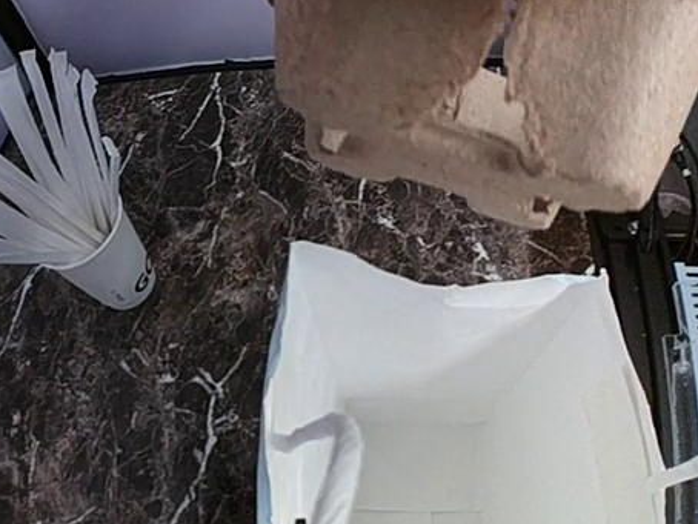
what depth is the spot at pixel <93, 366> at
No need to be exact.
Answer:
440 millimetres.
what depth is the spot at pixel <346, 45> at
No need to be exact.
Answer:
65 millimetres.
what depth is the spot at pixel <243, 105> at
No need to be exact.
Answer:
585 millimetres.
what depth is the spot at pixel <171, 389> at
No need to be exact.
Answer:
426 millimetres.
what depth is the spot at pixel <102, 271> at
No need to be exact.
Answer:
393 millimetres.
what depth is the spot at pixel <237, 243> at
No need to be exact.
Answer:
493 millimetres.
